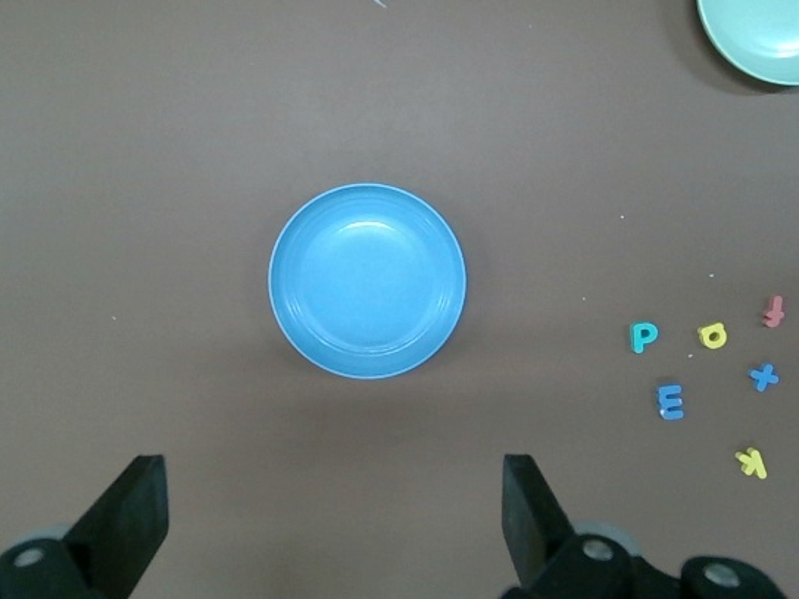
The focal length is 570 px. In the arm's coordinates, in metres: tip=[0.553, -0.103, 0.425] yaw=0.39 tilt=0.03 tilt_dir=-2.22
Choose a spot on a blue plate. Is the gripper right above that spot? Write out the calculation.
Blue plate: pixel (365, 278)
Spot straight below the gripper: (373, 270)
Offset right in the image ≈ -0.009 m
Offset up in the image ≈ -0.008 m
Image right, in the arm's axes = (cos(yaw), sin(yaw)) = (cos(0.39), sin(0.39)) = (0.925, 0.380)
Image up, in the arm's axes = (-sin(yaw), cos(yaw)) = (-0.380, 0.925)
Move = offset right × image right + offset up × image up = -0.009 × (0.925, 0.380) + (-0.008) × (-0.380, 0.925) = (-0.005, -0.011) m
New position = tip + move = (0.553, -0.103) + (-0.005, -0.011) = (0.548, -0.114) m
Distance to move = √((-0.005)² + (-0.011)²) = 0.012 m
Lined up (within 0.02 m)? 0.012 < 0.02, so yes
